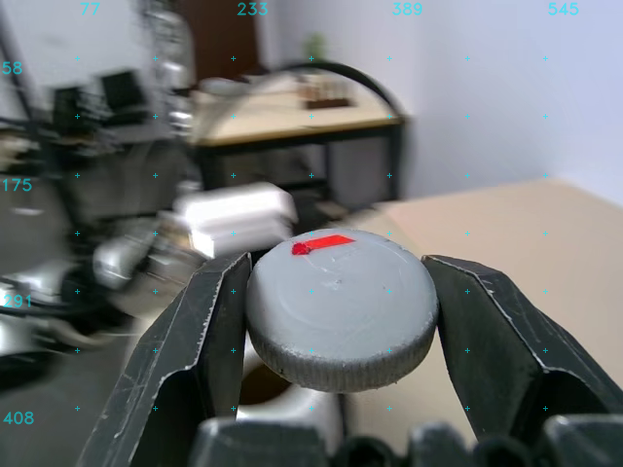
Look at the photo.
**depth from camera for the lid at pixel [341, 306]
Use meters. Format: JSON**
{"value_m": 0.087}

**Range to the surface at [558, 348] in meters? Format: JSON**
{"value_m": 0.061}

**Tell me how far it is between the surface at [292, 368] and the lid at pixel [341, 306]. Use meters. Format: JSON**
{"value_m": 0.017}

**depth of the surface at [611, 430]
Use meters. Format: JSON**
{"value_m": 0.055}

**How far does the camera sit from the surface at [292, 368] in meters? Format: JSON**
{"value_m": 0.078}

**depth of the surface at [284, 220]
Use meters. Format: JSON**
{"value_m": 0.149}

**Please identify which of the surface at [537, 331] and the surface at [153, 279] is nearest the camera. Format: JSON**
{"value": "surface at [537, 331]"}

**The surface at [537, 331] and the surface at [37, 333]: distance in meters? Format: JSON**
{"value_m": 0.331}

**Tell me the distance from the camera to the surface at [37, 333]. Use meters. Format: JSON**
{"value_m": 0.286}

